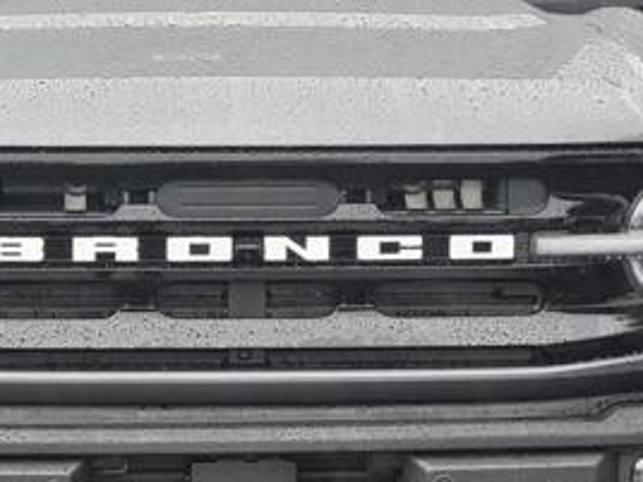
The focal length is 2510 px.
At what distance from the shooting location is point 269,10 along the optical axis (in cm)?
443

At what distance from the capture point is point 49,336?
3.75 metres

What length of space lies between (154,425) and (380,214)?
18.6 inches

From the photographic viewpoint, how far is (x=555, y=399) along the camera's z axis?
382cm

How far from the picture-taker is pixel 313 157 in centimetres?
378

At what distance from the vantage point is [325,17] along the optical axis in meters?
4.35

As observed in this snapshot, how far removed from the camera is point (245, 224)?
379cm

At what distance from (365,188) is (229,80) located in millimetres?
286

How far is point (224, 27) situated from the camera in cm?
424

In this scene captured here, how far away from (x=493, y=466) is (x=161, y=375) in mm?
509

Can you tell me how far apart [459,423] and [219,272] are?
426mm

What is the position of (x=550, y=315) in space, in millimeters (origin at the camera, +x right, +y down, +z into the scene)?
(350, 114, 3860)

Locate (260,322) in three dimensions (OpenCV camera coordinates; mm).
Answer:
(-92, 123, 3798)

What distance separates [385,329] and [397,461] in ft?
0.67

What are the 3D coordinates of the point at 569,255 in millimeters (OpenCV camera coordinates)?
(376, 22, 3827)

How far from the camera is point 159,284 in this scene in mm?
3805

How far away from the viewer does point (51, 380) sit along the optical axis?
372cm

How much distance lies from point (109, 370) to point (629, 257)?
812mm
